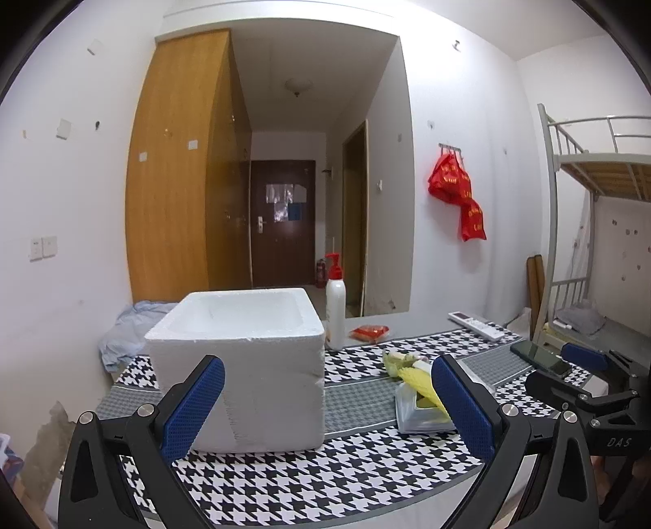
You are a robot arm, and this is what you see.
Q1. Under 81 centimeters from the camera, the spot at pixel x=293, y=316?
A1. Yes

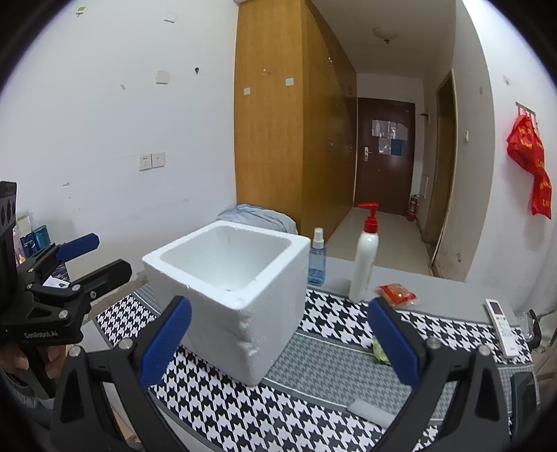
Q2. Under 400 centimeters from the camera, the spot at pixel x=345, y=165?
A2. Yes

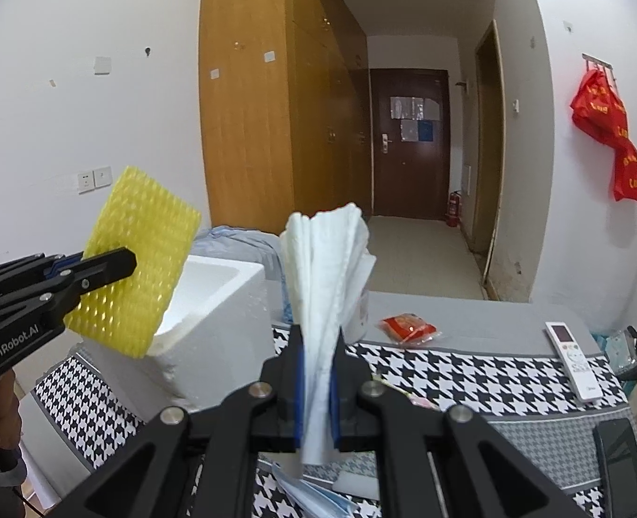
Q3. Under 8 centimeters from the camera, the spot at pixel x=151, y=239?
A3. No

